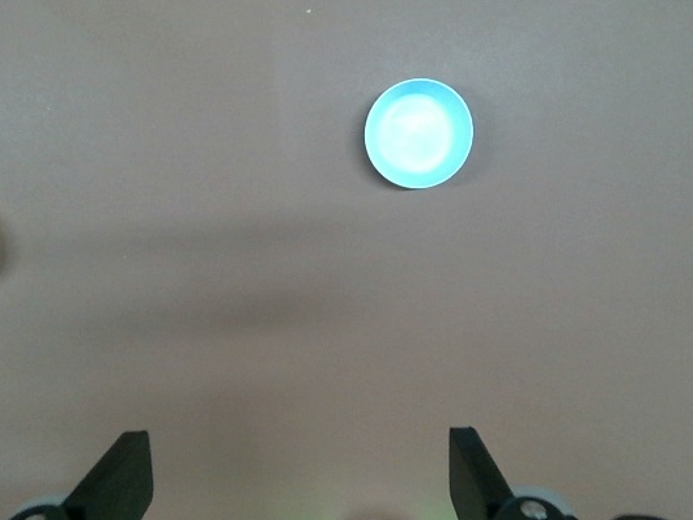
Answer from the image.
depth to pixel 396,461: 0.713 m.
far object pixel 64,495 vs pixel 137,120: Pixel 64,495.
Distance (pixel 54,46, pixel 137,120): 0.131 m.
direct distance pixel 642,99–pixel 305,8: 0.409 m.
